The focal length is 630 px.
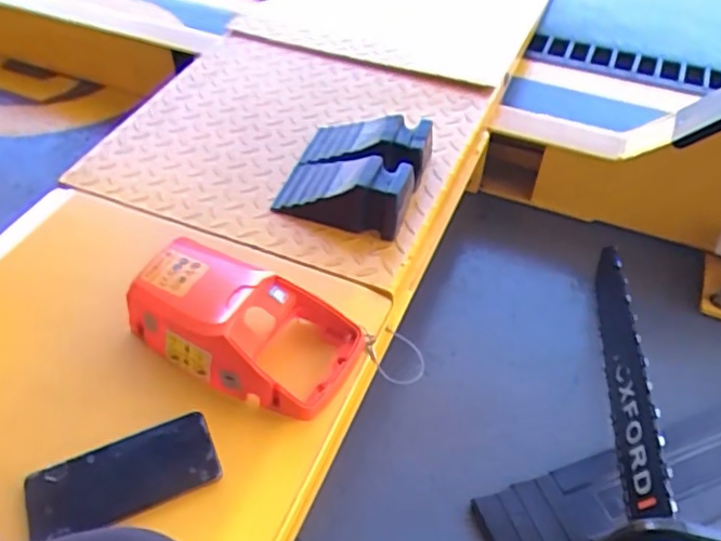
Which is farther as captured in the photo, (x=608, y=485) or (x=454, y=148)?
(x=454, y=148)

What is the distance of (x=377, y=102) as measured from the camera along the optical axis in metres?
1.030

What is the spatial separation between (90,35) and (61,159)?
1.097 ft

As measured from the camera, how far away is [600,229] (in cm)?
105.6

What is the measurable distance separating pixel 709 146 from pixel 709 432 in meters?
0.389

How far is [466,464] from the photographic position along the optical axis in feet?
2.590

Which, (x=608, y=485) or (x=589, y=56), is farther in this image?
(x=589, y=56)

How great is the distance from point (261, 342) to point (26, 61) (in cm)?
124.2

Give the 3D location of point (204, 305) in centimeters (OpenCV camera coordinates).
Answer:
(-16.2, 3.6, 64.9)

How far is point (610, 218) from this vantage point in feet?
3.430

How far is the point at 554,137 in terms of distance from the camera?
0.987 metres

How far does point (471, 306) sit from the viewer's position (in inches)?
38.62

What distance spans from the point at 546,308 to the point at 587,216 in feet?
0.650

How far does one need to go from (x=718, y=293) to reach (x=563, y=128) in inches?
13.38

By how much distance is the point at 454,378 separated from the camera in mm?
892

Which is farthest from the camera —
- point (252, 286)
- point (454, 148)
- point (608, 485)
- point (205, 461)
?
point (454, 148)

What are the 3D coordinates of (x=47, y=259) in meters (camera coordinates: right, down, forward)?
(-0.382, -0.014, 0.765)

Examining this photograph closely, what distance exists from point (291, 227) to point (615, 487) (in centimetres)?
51.2

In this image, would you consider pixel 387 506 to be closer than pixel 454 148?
Yes

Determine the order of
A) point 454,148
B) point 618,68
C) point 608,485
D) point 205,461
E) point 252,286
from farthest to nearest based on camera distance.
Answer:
point 618,68
point 454,148
point 608,485
point 252,286
point 205,461

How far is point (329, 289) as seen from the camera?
76.3 centimetres

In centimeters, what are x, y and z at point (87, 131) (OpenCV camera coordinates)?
(-54.9, -28.0, 126.2)

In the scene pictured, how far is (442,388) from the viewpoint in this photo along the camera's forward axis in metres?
0.875
